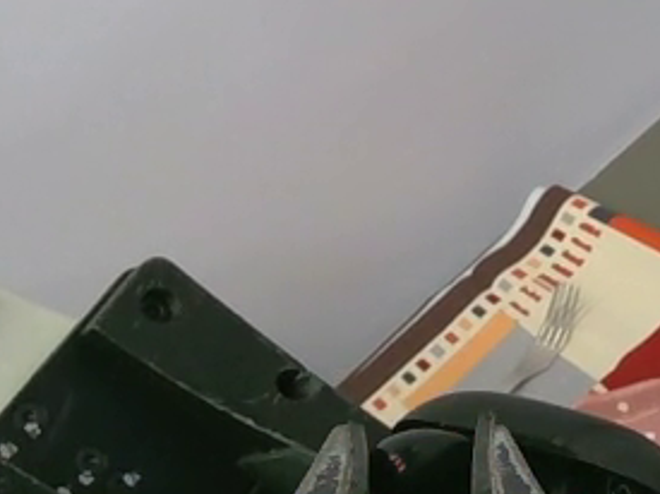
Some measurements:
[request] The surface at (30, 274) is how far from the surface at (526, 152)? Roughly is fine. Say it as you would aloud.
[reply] thirty-eight centimetres
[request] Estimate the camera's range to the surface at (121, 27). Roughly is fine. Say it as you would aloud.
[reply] sixty-one centimetres
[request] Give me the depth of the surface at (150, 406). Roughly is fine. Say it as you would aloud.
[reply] twenty centimetres
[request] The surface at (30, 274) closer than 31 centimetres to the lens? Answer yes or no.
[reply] no
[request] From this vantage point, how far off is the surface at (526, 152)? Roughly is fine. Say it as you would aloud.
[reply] seventy-four centimetres
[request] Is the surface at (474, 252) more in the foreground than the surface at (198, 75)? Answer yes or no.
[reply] no
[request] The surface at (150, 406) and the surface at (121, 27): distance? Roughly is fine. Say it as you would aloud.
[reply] forty-five centimetres
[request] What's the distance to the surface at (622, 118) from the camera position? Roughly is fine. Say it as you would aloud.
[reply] seventy-seven centimetres
